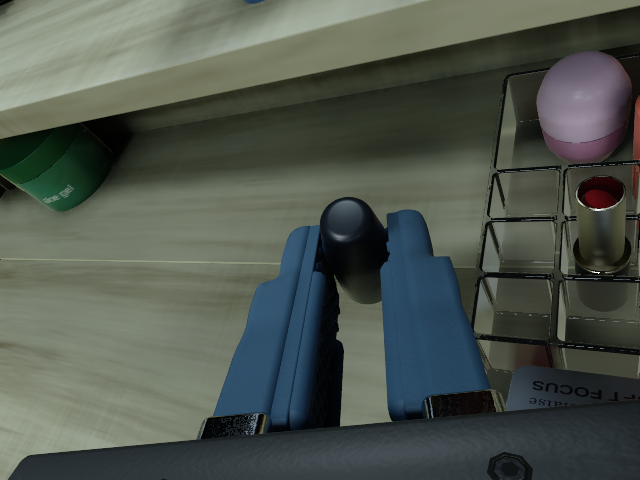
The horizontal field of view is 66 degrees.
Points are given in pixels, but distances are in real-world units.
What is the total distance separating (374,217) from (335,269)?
2.1cm

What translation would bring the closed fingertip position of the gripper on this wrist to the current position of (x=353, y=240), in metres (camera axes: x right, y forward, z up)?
(-0.004, -0.029, 0.005)

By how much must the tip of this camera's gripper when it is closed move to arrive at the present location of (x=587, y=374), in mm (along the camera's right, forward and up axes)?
(86, 29, -44)

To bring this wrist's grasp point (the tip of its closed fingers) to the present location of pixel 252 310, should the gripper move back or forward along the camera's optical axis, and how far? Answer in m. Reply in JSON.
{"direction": "back", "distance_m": 0.039}

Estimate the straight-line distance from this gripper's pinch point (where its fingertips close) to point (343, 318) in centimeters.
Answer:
11.4

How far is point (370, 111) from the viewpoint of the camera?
0.345 meters

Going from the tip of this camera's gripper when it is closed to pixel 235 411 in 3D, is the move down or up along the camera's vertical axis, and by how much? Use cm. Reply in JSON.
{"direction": "down", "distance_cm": 2.4}

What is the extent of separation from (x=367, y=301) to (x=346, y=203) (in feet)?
0.142

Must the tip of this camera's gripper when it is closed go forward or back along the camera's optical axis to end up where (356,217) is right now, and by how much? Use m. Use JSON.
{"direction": "back", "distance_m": 0.028}

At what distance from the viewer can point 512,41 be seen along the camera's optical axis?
11.60 inches

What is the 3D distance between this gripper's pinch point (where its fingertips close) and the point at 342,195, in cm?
16.2

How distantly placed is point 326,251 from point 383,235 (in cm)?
1.6

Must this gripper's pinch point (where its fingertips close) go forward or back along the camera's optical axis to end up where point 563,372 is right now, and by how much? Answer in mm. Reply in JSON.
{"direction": "forward", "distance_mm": 33}

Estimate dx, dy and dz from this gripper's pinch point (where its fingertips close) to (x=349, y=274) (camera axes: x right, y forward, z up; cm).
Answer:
(-0.5, -1.6, -0.4)

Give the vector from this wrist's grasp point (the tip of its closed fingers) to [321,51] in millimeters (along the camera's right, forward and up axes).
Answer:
(-12, 3, 65)

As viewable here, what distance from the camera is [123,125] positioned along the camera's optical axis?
0.479 metres

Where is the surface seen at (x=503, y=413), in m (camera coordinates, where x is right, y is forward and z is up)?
(0.023, 0.063, -0.022)

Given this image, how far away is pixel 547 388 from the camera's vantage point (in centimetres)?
18.1

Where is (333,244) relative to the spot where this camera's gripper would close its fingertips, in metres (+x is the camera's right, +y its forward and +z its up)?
(-0.009, -0.027, 0.004)

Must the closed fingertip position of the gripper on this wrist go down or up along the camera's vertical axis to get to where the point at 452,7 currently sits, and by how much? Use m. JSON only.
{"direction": "up", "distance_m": 0.067}
